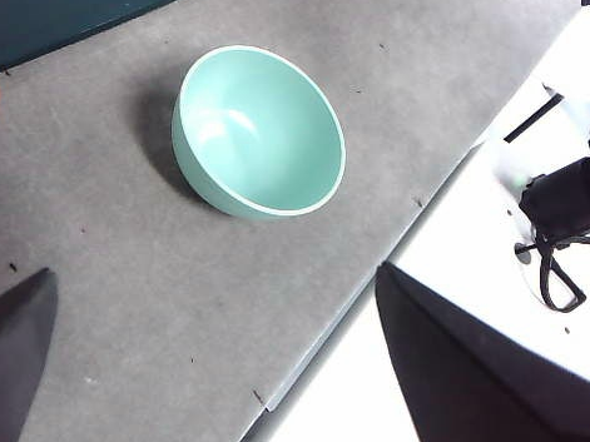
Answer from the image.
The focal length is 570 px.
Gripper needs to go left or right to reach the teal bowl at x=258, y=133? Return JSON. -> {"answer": "right"}
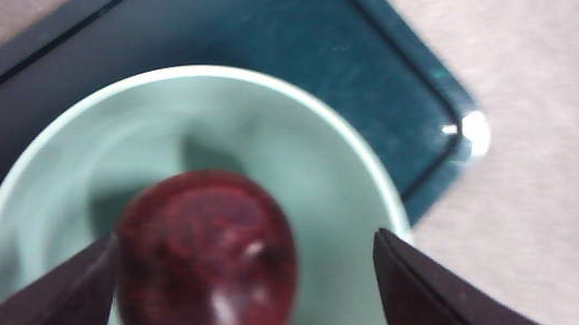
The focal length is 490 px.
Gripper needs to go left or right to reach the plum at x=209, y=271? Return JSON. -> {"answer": "left"}
